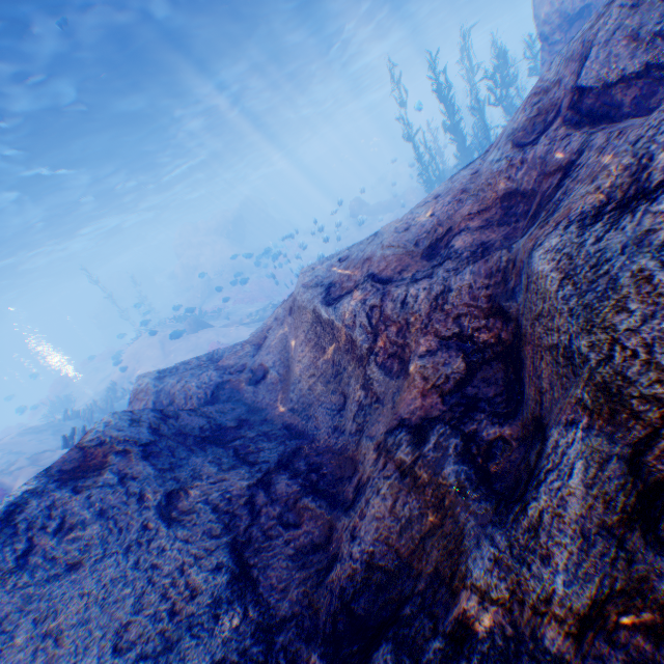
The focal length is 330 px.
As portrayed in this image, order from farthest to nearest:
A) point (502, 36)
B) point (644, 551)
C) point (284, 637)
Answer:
point (502, 36)
point (284, 637)
point (644, 551)

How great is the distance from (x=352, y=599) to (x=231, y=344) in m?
5.83

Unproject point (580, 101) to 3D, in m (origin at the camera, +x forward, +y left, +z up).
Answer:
(3.30, -2.47, 2.29)

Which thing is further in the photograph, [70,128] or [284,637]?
[70,128]

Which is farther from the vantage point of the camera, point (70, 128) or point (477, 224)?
point (70, 128)

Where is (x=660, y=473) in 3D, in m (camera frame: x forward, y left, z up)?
(1.66, -1.64, -0.71)

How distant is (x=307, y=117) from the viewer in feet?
119

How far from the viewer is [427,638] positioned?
5.90ft

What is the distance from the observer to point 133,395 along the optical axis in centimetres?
631

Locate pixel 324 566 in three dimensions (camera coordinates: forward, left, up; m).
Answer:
(2.83, 0.07, -2.00)

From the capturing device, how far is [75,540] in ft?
10.3

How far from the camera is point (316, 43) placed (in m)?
20.0

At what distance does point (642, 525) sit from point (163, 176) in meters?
34.0

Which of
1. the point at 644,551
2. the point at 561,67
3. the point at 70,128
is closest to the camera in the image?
the point at 644,551

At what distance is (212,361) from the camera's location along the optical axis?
6789 mm

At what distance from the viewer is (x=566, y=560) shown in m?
1.59

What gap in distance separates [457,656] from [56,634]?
3099mm

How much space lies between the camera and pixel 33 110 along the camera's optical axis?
12.3 m

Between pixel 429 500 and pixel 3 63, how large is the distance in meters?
15.7

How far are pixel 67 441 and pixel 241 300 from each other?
685 inches

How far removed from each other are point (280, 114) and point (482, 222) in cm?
3235

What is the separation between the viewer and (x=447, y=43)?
3934cm

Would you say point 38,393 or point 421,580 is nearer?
point 421,580
